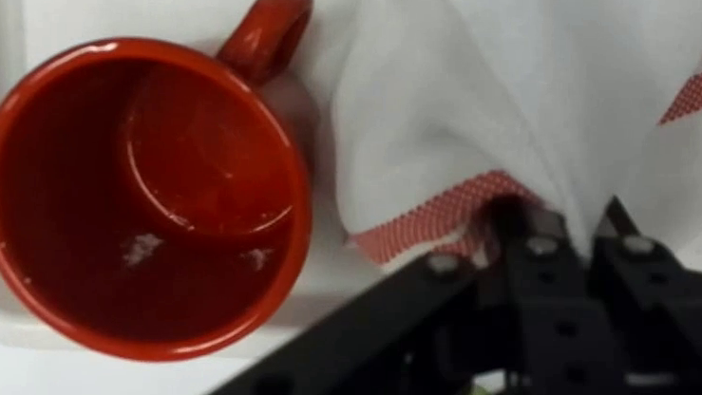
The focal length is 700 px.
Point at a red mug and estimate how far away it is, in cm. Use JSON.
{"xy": [143, 184], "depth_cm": 27.0}
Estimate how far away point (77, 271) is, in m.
0.217
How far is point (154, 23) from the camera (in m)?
0.260
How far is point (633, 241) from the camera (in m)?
0.131
